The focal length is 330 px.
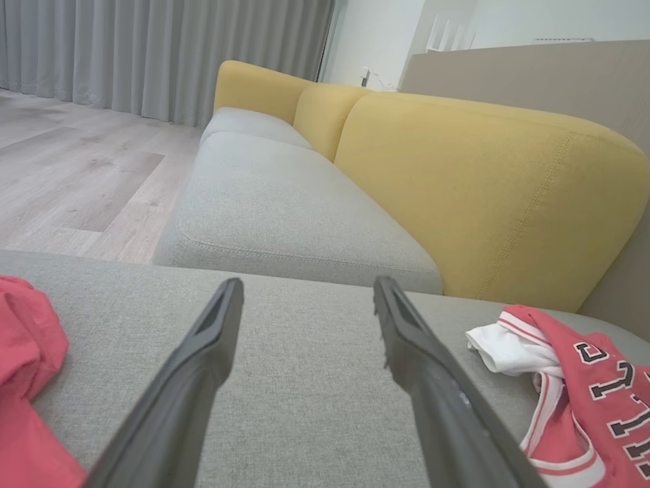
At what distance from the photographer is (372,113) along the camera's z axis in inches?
50.68

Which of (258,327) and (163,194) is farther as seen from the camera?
(163,194)

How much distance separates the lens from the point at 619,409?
10.91 inches

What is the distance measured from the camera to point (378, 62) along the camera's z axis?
206.9cm

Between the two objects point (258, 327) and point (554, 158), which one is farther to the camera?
point (554, 158)

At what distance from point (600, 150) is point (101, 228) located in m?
1.370

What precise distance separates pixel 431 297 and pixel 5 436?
477 millimetres

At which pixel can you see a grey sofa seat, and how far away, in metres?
(278,202), 0.699 metres

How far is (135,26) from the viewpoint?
2.882 m

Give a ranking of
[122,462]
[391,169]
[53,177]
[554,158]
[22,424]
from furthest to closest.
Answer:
[53,177], [391,169], [554,158], [22,424], [122,462]

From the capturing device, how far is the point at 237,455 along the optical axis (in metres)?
0.193

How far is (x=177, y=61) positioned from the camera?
3.098m

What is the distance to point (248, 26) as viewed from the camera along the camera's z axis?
10.286 ft

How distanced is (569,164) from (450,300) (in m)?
0.333

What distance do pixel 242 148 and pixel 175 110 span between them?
2690mm

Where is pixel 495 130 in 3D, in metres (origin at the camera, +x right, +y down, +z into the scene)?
(0.359, -0.239, 0.722)

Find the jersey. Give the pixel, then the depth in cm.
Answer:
[617,393], 28.5 cm

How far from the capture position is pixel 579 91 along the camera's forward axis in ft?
2.856

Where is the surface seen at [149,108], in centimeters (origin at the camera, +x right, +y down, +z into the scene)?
(-172.5, -134.3, 319.4)
